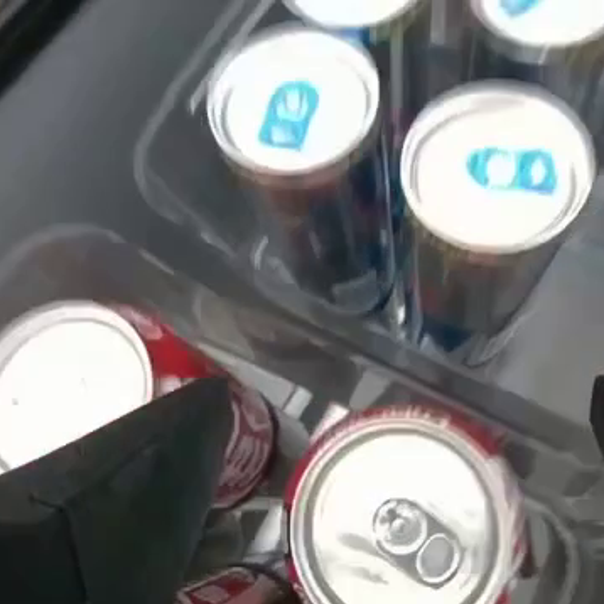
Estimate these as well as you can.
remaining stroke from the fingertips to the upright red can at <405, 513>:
0.4 in.
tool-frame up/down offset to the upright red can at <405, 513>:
1.4 in down.
